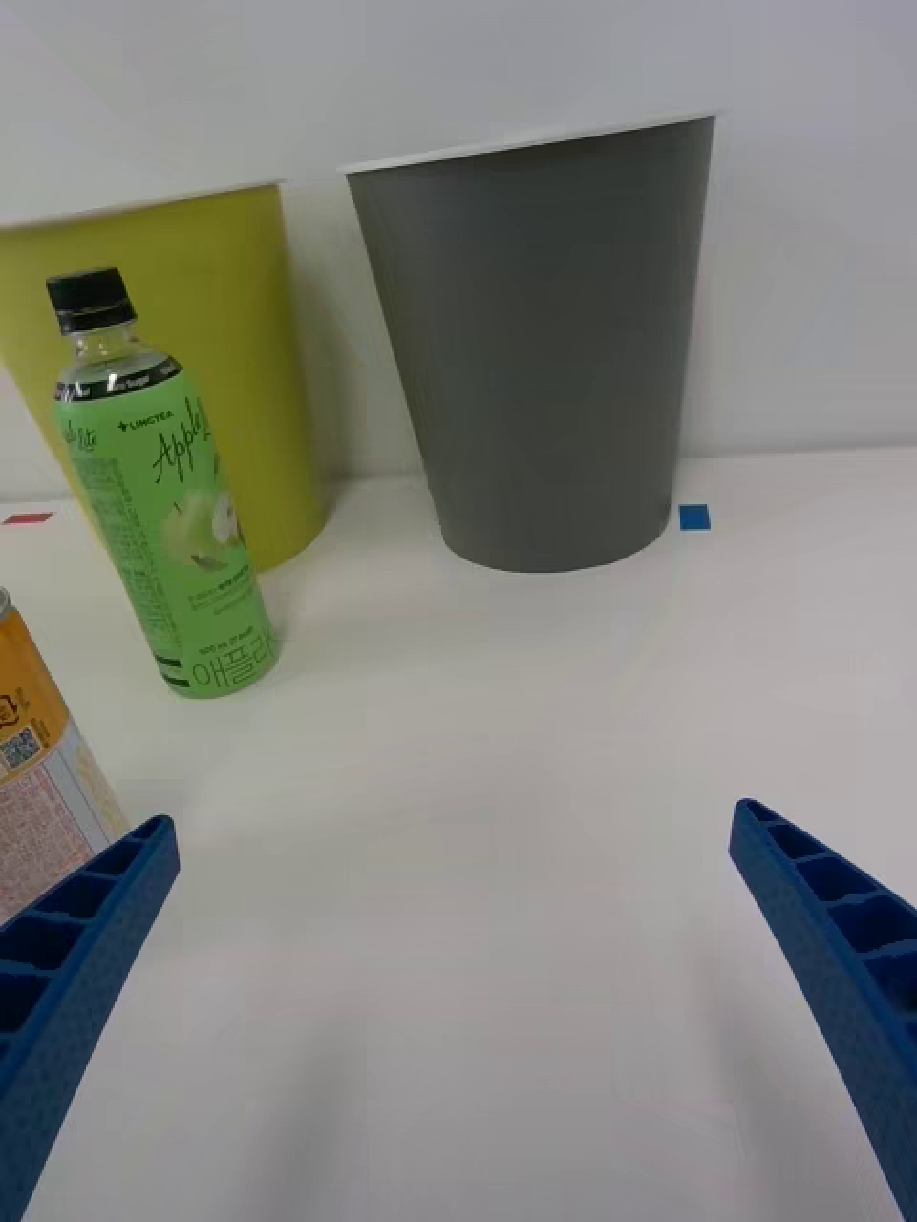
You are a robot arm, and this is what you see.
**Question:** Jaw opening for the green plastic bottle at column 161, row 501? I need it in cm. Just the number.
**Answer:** 6

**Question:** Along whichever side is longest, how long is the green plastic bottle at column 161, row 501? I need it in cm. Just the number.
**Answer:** 21

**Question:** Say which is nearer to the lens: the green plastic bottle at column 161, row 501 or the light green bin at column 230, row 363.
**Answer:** green plastic bottle

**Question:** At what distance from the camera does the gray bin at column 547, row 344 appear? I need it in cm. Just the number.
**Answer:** 38

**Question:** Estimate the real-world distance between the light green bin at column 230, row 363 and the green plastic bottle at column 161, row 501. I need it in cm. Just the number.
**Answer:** 14

